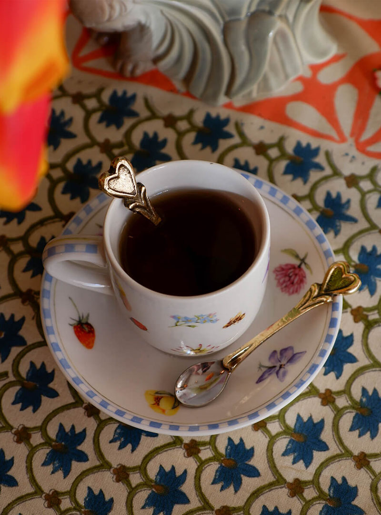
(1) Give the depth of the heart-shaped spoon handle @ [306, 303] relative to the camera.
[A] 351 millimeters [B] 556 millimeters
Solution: [A]
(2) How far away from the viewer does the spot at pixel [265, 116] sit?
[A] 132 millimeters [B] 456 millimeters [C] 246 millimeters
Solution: [B]
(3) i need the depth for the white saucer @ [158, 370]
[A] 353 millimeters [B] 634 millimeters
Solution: [A]
